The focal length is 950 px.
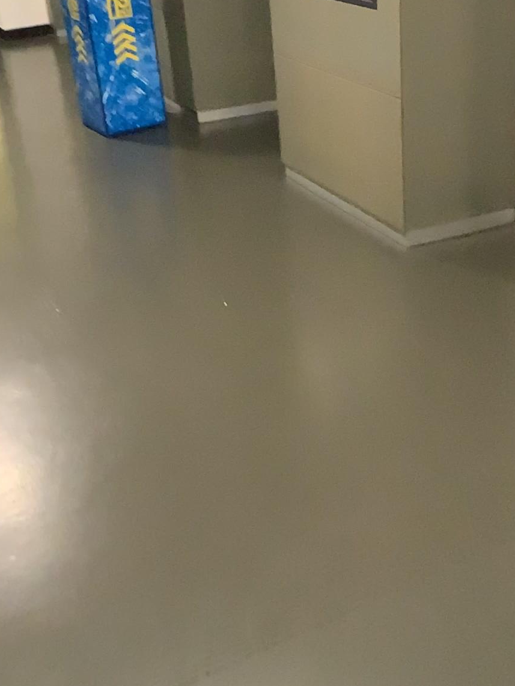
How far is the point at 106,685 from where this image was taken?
1881 mm

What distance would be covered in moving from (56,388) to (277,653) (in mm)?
1240

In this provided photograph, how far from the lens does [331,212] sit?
390 cm

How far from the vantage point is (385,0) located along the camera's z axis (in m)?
3.14

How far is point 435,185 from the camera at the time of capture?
11.3ft

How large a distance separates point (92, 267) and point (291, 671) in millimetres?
2094

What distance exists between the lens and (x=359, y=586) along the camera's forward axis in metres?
2.04

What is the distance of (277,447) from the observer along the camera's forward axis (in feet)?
8.23

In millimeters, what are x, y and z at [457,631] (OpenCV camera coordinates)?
(391, 559, 1907)

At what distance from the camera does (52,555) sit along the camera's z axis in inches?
87.6

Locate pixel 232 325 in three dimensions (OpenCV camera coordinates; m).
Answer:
(-0.08, -0.06, 3.10)

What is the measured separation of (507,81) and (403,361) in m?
1.27

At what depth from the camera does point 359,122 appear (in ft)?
11.7

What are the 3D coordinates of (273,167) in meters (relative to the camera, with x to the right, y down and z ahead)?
(0.07, -0.84, 4.51)

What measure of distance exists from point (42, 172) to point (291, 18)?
5.15 feet

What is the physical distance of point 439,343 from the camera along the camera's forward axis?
2888 millimetres

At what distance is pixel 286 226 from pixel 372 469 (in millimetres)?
1634
